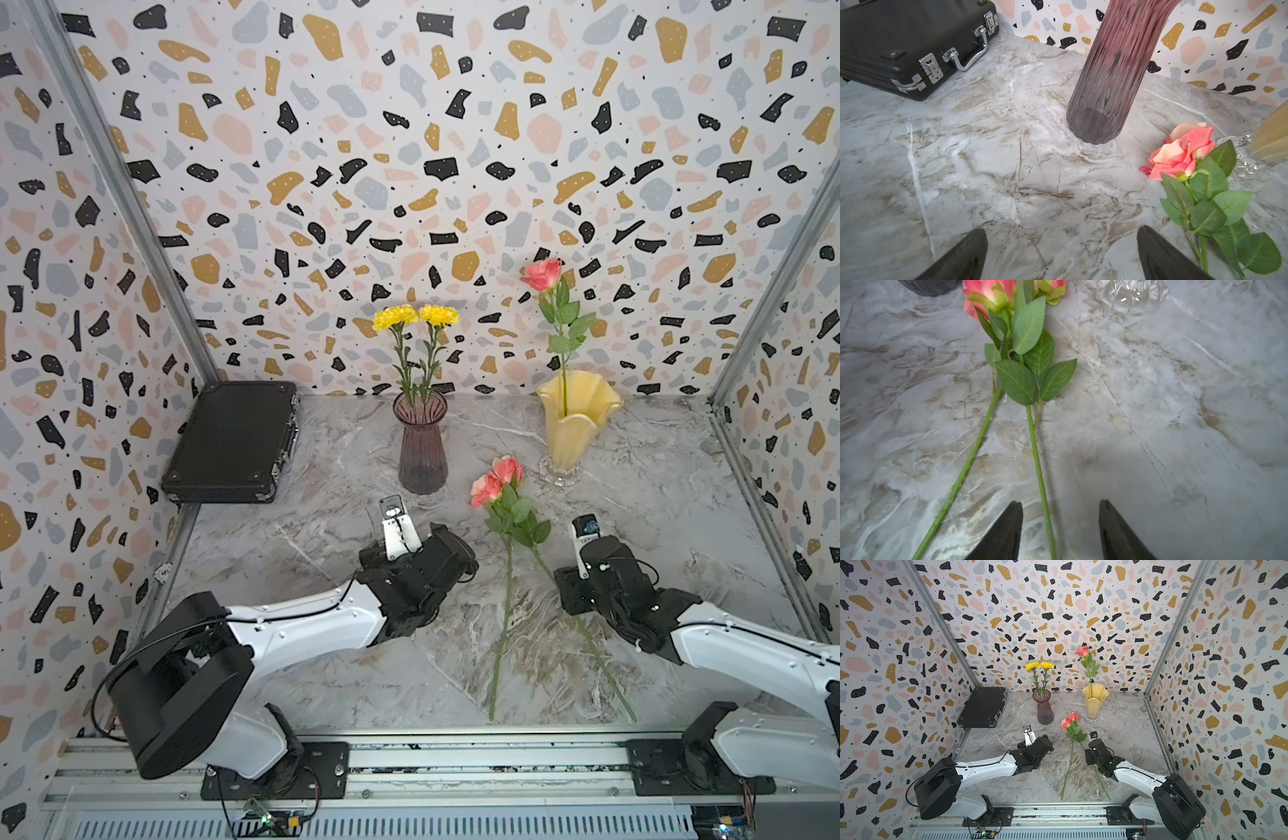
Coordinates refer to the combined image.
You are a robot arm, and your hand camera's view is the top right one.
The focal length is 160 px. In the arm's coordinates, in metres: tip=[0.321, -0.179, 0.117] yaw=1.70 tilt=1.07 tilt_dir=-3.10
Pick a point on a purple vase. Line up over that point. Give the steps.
Purple vase: at (1111, 79)
Spot straight below the gripper: (1047, 247)
Gap right in the image ≈ 0.066 m
Gap up in the image ≈ 0.163 m
Image right, in the arm's axes = (cos(yaw), sin(yaw)) = (cos(1.70), sin(1.70)) = (-0.129, 0.992)
Image up, in the arm's axes = (-sin(yaw), cos(yaw)) = (-0.992, -0.129)
Move = gap right * image right + gap up * image up = 0.066 * (-0.129, 0.992) + 0.163 * (-0.992, -0.129) = (-0.170, 0.044) m
New position = tip + move = (0.321, -0.179) + (-0.170, 0.044) = (0.151, -0.135) m
Length of the move = sqrt((-0.170)^2 + 0.044^2) = 0.176 m
Already lined up (within 0.02 m)? 0.176 >= 0.02, so no
